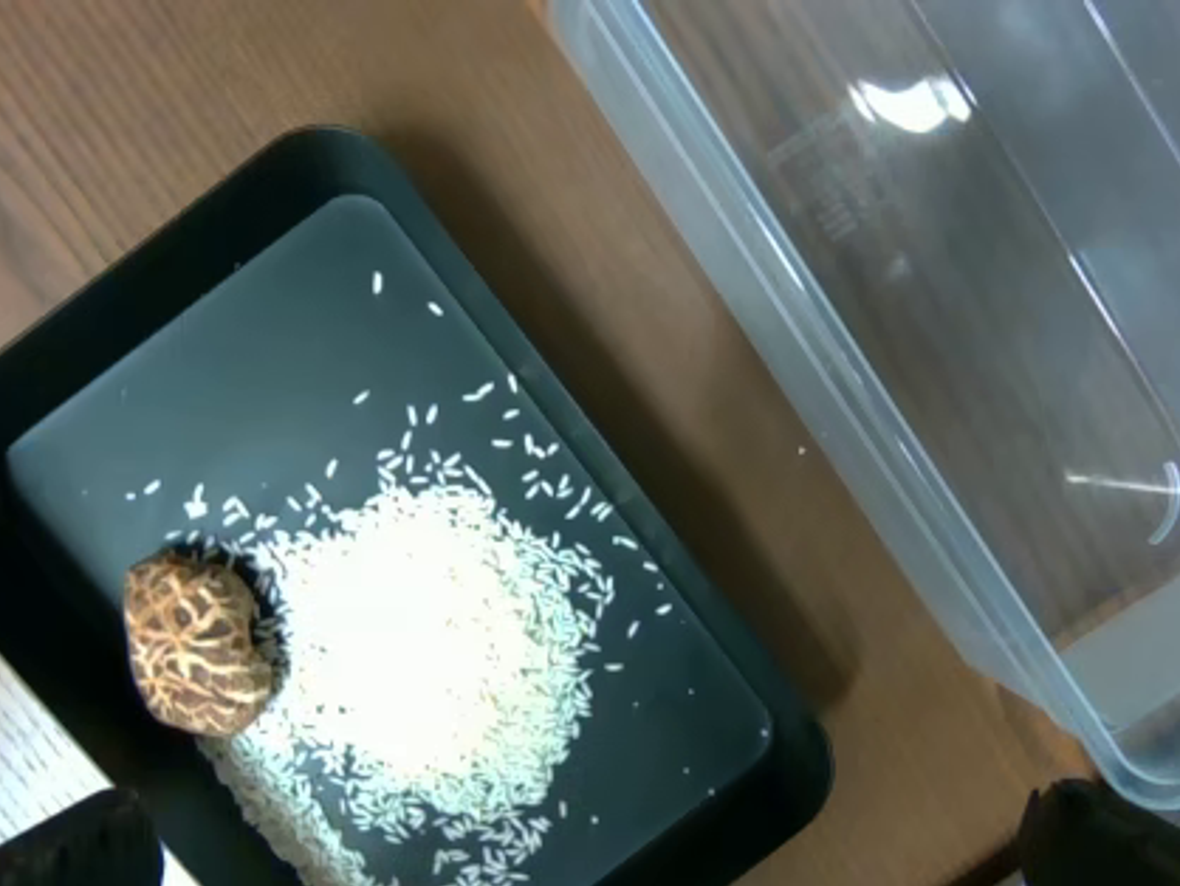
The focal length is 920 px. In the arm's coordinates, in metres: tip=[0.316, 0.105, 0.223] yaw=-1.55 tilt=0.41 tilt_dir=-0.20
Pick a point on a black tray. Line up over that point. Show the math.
Black tray: at (151, 390)
Spot straight below the gripper: (529, 569)
Offset right in the image ≈ -0.130 m
Offset up in the image ≈ 0.061 m
Image right, in the arm's axes = (cos(yaw), sin(yaw)) = (cos(-1.55), sin(-1.55)) = (0.021, -1.000)
Image up, in the arm's axes = (-sin(yaw), cos(yaw)) = (1.000, 0.021)
Move = offset right × image right + offset up × image up = -0.130 × (0.021, -1.000) + 0.061 × (1.000, 0.021) = (0.058, 0.131) m
Target = tip + move = (0.316, 0.105) + (0.058, 0.131) = (0.374, 0.236) m
Length of the move = √(0.058² + 0.131²) = 0.143 m
Lined up to begin with (within 0.02 m)? 0.143 ≥ 0.02, so no
